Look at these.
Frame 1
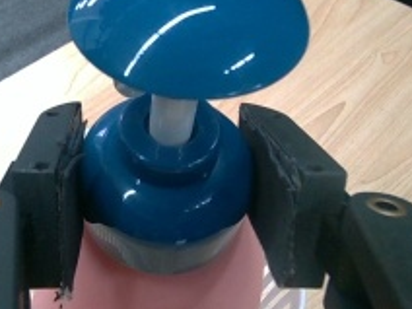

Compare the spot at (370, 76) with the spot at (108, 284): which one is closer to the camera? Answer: The spot at (108, 284).
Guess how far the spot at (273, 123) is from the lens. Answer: 10.0 centimeters.
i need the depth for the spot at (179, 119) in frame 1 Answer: 6.9 centimeters.
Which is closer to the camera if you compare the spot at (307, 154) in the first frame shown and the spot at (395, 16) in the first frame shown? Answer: The spot at (307, 154) in the first frame shown.
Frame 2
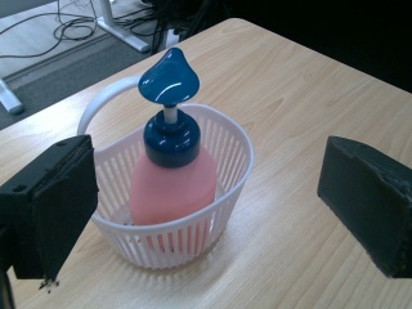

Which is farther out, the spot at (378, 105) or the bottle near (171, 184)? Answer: The spot at (378, 105).
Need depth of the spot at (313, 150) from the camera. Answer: 34.7 centimeters.
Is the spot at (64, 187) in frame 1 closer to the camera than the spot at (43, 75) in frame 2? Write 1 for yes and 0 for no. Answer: 1
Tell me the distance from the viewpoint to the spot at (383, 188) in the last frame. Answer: 7.7 centimeters.
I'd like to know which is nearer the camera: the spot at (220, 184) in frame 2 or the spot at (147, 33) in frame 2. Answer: The spot at (220, 184) in frame 2.
